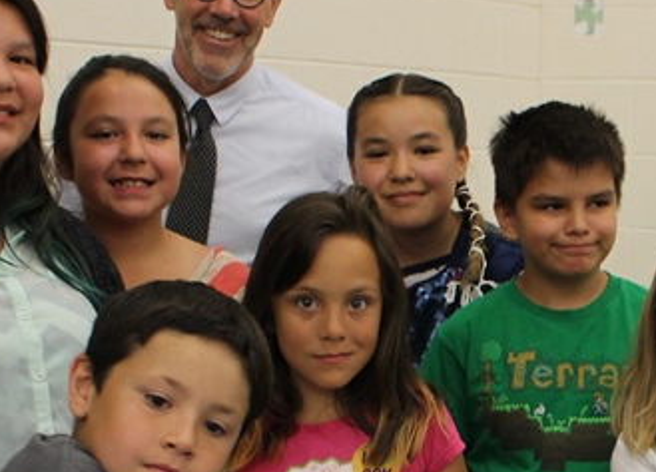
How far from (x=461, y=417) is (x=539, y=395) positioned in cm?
15

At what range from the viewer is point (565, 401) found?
2333 millimetres

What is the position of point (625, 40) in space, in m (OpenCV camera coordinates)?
(0.97, -0.64, 4.65)

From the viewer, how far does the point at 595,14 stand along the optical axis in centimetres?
470

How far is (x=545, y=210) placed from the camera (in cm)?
239

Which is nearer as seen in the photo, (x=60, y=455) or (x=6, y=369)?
(x=60, y=455)

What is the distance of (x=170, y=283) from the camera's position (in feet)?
4.99

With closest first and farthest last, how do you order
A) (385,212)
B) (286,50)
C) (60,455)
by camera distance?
1. (60,455)
2. (385,212)
3. (286,50)

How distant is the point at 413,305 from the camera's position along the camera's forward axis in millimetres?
2607

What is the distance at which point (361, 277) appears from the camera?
213 centimetres

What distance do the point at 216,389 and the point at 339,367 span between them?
2.27 feet

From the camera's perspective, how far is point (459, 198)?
2.80 metres

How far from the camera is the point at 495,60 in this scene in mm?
4636

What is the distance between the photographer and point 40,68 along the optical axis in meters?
1.99

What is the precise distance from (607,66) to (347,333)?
282 centimetres

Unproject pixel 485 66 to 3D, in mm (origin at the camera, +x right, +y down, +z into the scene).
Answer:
(512, -553, 4600)

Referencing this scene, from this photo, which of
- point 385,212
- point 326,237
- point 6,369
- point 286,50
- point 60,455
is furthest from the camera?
point 286,50

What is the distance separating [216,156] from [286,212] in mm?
692

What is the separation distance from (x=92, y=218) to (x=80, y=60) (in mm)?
1246

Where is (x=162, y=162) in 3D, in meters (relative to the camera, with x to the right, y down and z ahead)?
(-0.27, -0.12, 2.25)

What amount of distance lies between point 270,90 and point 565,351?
3.20 feet

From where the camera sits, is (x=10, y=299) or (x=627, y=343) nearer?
(x=10, y=299)
